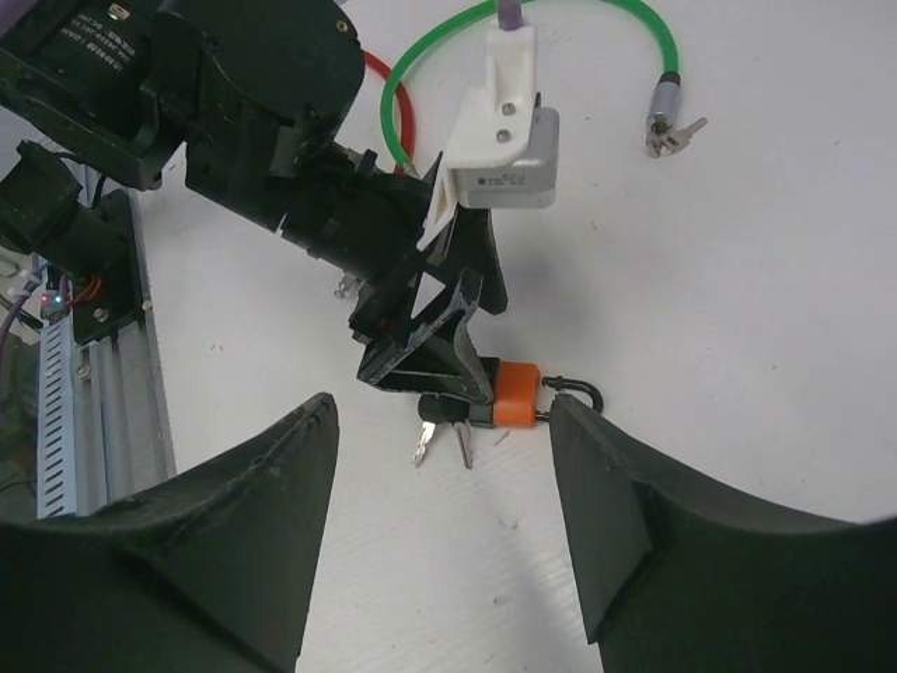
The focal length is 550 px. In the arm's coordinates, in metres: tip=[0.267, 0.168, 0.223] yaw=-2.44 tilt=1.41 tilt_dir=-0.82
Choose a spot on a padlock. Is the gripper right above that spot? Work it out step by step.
Padlock: pixel (516, 396)
Going straight down, the gripper lands at: (540, 539)
Gap right in the image ≈ -0.006 m
Gap up in the image ≈ 0.084 m
Image right, in the arm's axes = (cos(yaw), sin(yaw)) = (cos(-2.44), sin(-2.44)) = (-0.764, -0.645)
Image up, in the arm's axes = (-sin(yaw), cos(yaw)) = (0.645, -0.764)
Move = gap right * image right + gap up * image up = -0.006 * (-0.764, -0.645) + 0.084 * (0.645, -0.764) = (0.059, -0.060) m
New position = tip + move = (0.267, 0.168) + (0.059, -0.060) = (0.326, 0.108) m
Distance to move = sqrt(0.059^2 + (-0.060)^2) = 0.084 m
Lined up (within 0.02 m)? 0.084 >= 0.02, so no
